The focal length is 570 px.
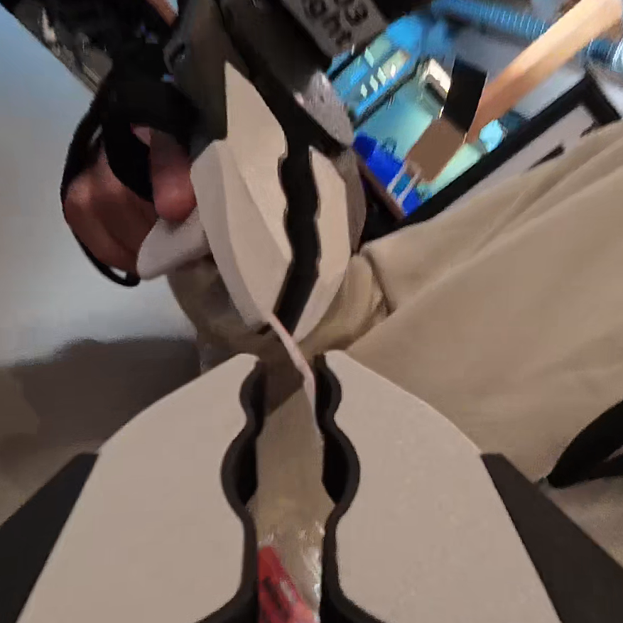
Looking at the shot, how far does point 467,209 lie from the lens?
426mm

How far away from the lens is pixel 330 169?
228 millimetres

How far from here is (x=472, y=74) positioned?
2.490m

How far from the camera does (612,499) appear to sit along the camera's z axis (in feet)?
0.811

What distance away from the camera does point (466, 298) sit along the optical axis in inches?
13.14

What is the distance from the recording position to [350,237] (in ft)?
0.706

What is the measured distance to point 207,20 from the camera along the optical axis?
0.205m

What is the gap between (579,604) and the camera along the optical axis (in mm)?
66

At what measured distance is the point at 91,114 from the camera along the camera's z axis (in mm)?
250
